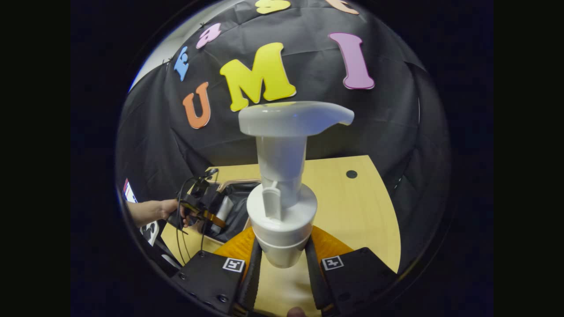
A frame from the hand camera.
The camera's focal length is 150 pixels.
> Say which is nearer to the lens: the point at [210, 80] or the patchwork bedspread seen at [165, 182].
not in this picture
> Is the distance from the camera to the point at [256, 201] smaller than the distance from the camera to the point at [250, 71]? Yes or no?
yes
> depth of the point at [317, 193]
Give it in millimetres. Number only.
568
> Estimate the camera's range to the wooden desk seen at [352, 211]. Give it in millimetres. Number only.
446
